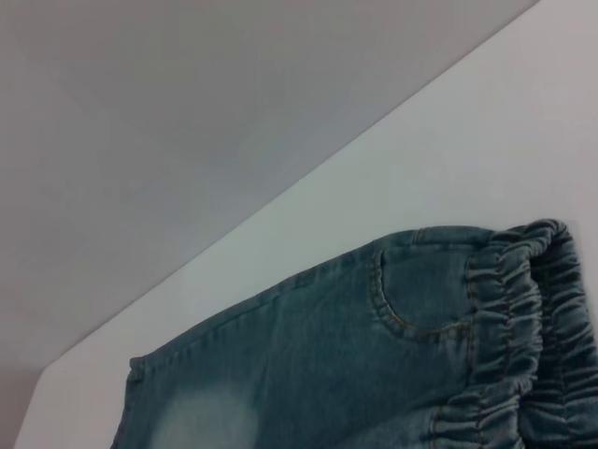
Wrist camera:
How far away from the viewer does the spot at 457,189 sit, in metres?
Estimated at 0.362 m.
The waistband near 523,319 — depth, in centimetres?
About 26.1 cm.
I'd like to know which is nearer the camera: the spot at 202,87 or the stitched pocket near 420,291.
The stitched pocket near 420,291 is the nearer one.
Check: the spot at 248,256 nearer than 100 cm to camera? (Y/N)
Y.
